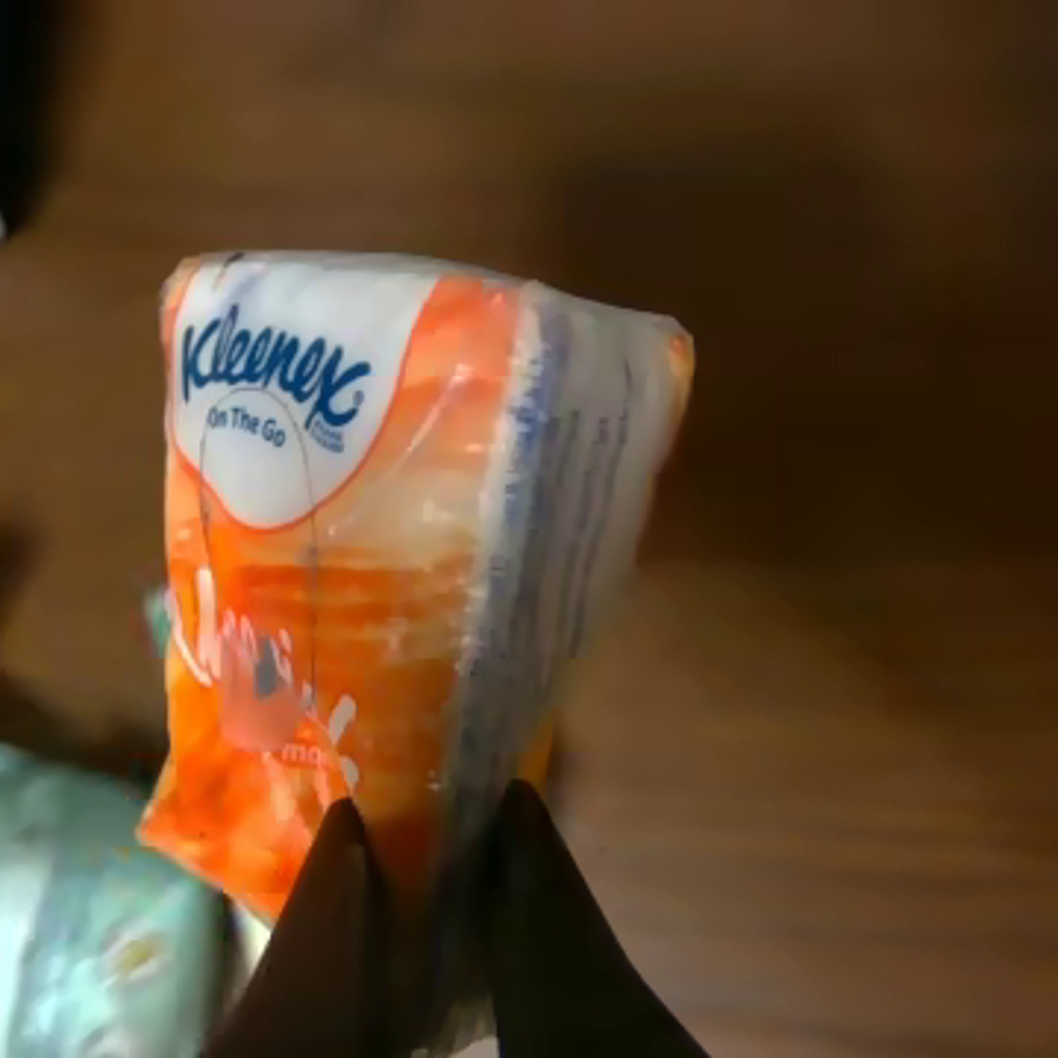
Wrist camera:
Tell me the width of the orange tissue pack located at [383, 559] in the real world. Measure in meters. Answer in a sentence.
Measured across, the orange tissue pack located at [383, 559] comes to 0.044 m.
